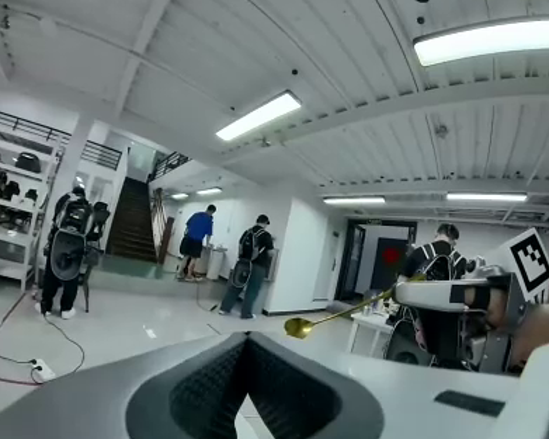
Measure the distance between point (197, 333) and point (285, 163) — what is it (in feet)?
10.481

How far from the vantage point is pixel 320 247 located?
499.6cm

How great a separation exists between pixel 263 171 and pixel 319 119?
2.189 meters

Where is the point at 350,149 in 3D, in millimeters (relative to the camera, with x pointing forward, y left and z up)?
(3077, -1146, 1053)

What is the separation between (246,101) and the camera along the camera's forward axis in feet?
7.932

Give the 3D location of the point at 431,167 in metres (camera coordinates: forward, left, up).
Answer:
(2.914, -2.436, 0.815)

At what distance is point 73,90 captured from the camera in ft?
6.973

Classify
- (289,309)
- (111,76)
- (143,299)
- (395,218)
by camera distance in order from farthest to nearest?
1. (395,218)
2. (289,309)
3. (143,299)
4. (111,76)

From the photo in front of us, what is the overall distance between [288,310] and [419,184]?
11.437ft

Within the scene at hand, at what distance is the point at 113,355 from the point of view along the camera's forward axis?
1.296 m

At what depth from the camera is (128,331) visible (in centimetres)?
178.6

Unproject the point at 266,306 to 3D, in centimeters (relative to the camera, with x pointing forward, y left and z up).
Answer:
(392.6, 14.0, -170.2)

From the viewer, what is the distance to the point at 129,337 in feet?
5.549

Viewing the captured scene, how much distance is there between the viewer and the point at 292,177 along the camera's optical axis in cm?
433.4

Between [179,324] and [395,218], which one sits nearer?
[179,324]

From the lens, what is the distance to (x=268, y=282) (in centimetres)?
400.0

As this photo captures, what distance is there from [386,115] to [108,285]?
4.419 meters

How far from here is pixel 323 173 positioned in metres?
4.091

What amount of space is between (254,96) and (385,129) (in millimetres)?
1626

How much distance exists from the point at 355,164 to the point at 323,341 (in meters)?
2.933

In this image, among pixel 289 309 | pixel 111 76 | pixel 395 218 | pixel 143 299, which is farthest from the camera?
pixel 395 218

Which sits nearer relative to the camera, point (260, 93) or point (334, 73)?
point (334, 73)
